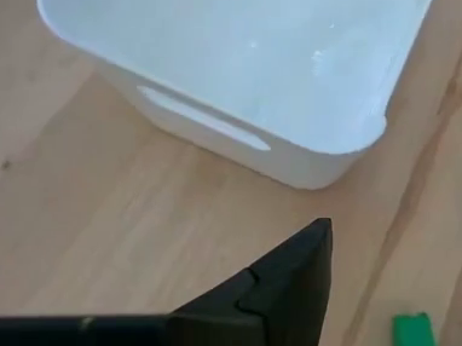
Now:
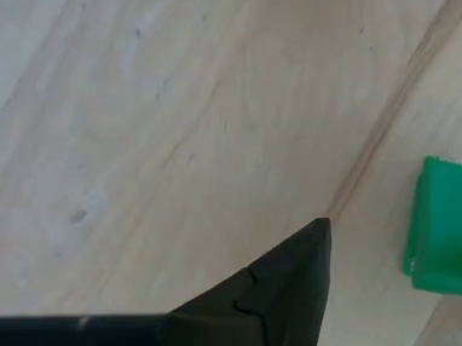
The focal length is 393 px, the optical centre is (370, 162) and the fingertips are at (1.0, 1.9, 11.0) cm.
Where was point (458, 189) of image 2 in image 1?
[416, 334]
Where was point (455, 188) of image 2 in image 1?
[414, 334]
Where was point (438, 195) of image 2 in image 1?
[406, 341]
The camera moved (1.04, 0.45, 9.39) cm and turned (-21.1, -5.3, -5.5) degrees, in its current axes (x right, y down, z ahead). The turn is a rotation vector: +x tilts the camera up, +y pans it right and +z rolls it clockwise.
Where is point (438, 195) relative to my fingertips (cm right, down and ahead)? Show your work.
Match in image 1: (406, 341)
Lens distortion: small
Corrected for the turn = (406, 341) rotated by (21.1, 5.3, 5.5) degrees = (429, 190)
Shift in x = 429 - 438 = -9 px, too small to triangulate
Depth by eye ≈ 11.1 cm
Right of the camera = (x - centre x) * depth / focal length = (438 - 370) * 11.1 / 393 = 1.9 cm
Down from the camera = (y - centre y) * depth / focal length = (195 - 162) * 11.1 / 393 = 0.9 cm
From the fingertips = (right, down, depth) - fingertips = (1.9, 0.9, 11.1) - (1.0, 1.9, 11.0) = (0.9, -1.0, 0.1) cm
Is that point where the fingertips would close? yes
